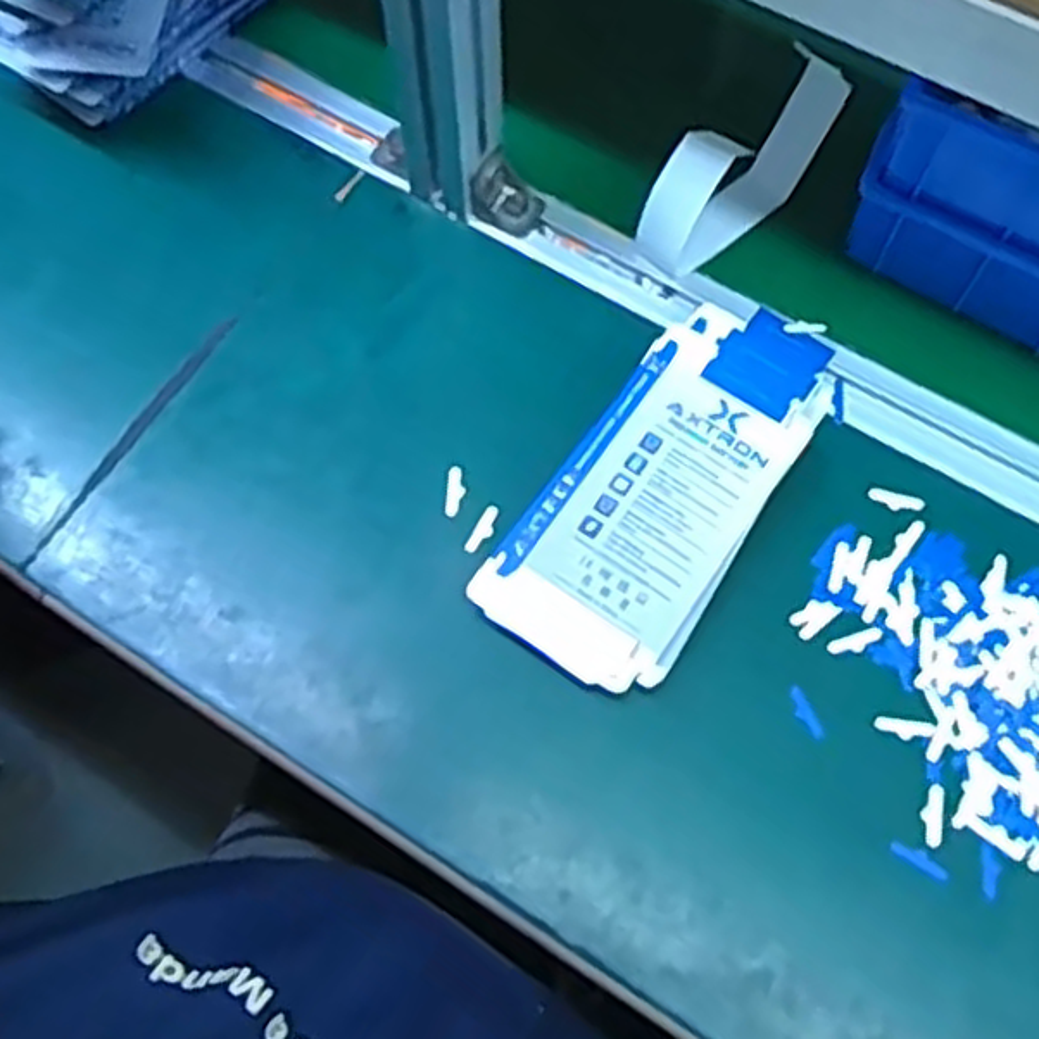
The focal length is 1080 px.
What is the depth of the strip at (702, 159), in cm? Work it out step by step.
Endpoints: (638, 248), (846, 79)
Physical span ≈ 14.7 cm
Apparent span = √((846 - 638)² + (248 - 79)²) = 268 px
Depth = focal length × physical span / apparent span = 1080 × 14.7 / 268 = 59.2 cm
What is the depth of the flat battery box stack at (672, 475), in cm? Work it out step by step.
Endpoints: (778, 318), (546, 658)
Physical span ≈ 20.6 cm
Apparent span = √((778 - 546)² + (658 - 318)²) = 412 px
Depth = focal length × physical span / apparent span = 1080 × 20.6 / 412 = 54.0 cm
